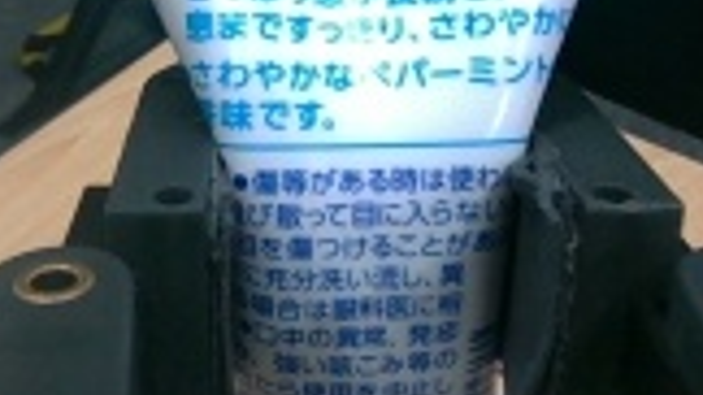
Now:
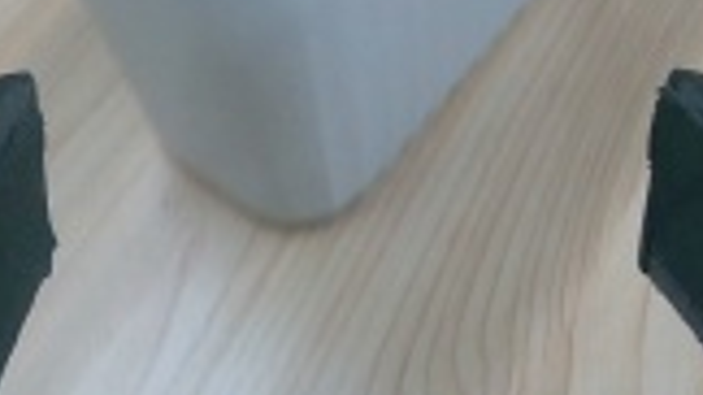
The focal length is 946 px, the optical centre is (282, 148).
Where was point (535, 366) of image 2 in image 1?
out of view
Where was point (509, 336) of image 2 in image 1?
out of view
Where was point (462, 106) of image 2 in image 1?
out of view
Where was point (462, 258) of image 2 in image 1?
out of view
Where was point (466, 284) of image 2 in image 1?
out of view
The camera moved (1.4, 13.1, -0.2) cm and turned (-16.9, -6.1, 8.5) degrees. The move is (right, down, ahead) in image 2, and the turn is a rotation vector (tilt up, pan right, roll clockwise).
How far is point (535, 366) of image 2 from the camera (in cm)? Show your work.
In image 1: out of view, so can't triangulate
Estimated depth ≈ 22.5 cm
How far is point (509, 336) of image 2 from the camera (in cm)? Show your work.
In image 1: out of view, so can't triangulate
Estimated depth ≈ 23.1 cm
